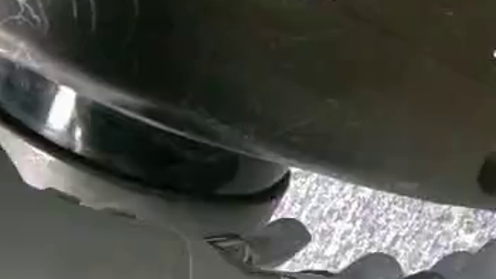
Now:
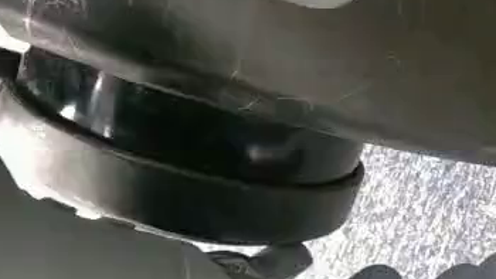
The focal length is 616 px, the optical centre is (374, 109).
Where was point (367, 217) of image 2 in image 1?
hidden
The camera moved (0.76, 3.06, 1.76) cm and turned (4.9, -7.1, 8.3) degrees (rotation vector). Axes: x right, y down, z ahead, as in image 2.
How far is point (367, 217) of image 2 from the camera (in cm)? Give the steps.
In image 1: hidden, so can't triangulate
Depth ≈ 100.9 cm
